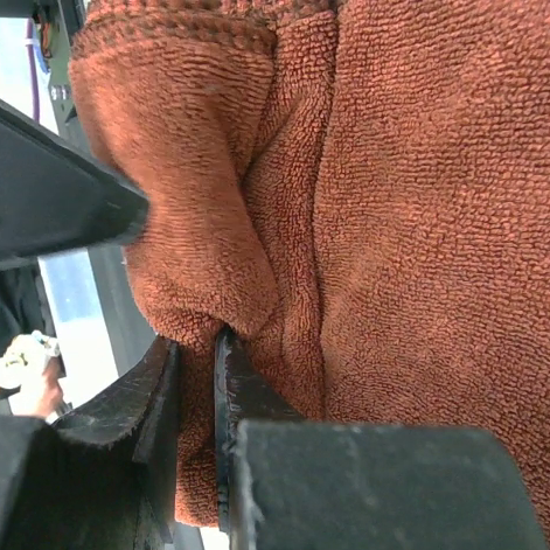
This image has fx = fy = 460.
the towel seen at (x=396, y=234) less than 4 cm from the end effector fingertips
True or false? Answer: false
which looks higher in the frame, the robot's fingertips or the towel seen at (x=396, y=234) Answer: the towel seen at (x=396, y=234)
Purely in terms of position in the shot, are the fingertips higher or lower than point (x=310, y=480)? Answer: higher
